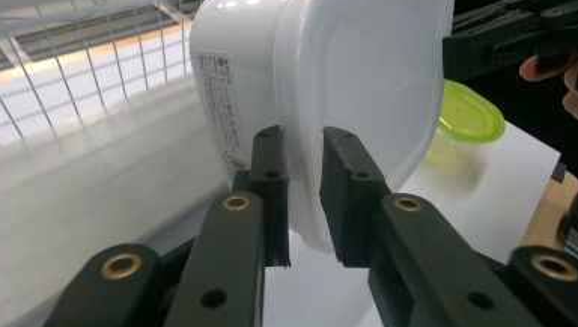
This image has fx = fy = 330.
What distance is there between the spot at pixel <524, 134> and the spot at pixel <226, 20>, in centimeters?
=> 49 centimeters.
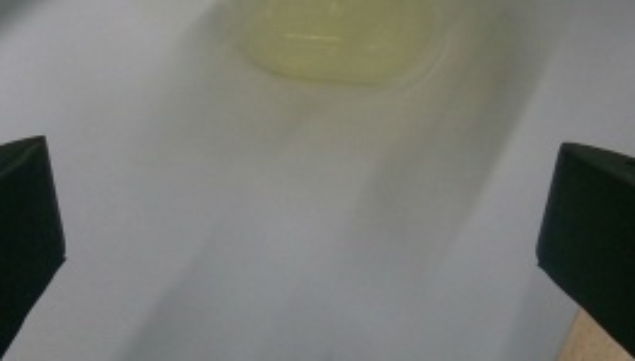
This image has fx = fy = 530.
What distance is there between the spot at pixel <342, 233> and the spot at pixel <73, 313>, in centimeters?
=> 7 centimeters.
